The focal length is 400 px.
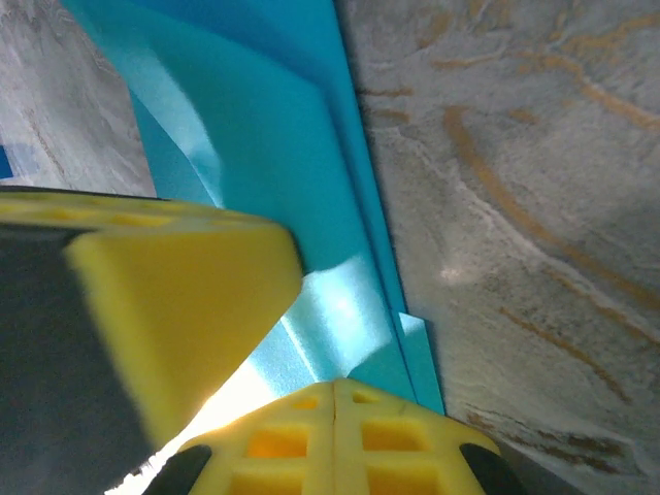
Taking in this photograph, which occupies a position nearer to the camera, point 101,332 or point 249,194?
point 101,332

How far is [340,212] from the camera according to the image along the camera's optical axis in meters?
0.071

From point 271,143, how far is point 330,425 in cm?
5.3

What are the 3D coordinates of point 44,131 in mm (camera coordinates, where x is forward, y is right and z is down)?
(243, -175, -71)

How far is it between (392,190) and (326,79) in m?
0.021

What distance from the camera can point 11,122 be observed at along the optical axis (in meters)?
0.319

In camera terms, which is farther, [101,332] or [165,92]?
[165,92]

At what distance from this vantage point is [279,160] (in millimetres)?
78

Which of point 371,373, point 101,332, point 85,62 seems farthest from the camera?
point 85,62

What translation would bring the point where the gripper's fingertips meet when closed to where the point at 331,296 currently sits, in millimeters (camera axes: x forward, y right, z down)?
(-11, -1, -26)

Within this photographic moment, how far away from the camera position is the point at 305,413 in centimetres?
7.5

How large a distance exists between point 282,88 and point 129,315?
0.045 m

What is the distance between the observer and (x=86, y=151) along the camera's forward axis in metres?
0.191

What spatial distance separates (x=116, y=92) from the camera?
14.2 cm

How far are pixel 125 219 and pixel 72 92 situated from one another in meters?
0.148

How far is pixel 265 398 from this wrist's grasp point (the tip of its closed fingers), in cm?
4.2

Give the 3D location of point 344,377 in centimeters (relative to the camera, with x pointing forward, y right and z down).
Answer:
(9.0, 0.3, 2.9)

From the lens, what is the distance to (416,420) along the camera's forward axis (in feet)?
0.234

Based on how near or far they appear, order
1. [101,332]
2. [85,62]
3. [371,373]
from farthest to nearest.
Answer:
[85,62] > [371,373] > [101,332]

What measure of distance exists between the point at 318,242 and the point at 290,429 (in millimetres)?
34

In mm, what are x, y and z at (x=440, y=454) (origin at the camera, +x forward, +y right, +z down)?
(61, 17, 31)

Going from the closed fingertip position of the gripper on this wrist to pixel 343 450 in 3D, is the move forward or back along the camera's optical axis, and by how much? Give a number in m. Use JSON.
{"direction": "back", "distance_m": 0.031}

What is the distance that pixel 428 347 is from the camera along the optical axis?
7.0 centimetres

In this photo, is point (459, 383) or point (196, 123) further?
point (196, 123)

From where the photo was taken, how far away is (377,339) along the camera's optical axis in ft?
0.254

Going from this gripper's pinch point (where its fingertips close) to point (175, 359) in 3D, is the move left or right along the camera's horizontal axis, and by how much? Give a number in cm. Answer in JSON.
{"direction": "left", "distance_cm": 2.5}

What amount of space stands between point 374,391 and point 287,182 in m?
0.046
